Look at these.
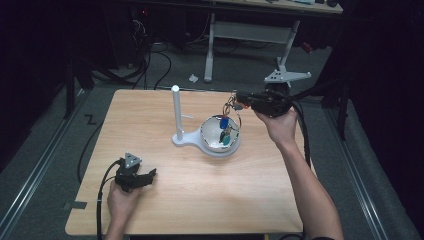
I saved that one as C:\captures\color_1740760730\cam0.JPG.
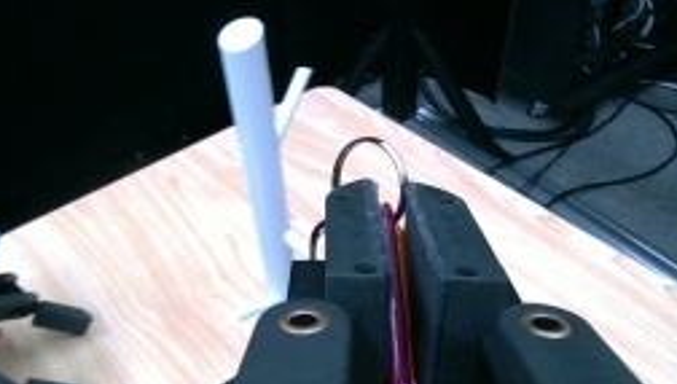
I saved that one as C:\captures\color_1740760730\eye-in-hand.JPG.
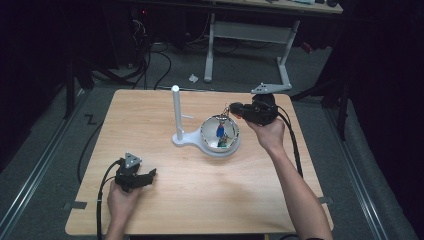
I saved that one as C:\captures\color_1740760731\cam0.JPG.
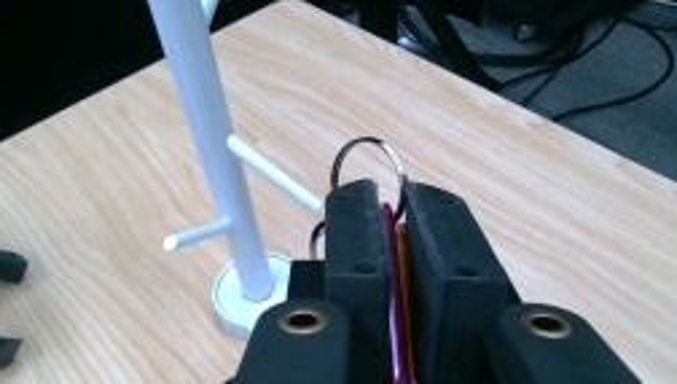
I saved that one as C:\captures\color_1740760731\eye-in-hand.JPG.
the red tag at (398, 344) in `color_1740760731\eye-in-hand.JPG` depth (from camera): 8.8 cm
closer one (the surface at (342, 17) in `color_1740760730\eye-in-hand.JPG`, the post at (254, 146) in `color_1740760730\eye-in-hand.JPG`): The post at (254, 146) in `color_1740760730\eye-in-hand.JPG`
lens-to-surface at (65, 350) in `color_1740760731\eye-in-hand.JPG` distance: 36.2 cm
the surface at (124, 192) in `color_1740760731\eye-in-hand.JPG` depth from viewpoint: 45.9 cm
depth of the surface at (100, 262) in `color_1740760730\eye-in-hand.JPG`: 52.2 cm
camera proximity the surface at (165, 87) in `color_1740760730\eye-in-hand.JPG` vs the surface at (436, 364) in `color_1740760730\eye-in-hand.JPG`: The surface at (436, 364) in `color_1740760730\eye-in-hand.JPG`
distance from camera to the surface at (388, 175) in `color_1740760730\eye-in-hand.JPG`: 58.6 cm
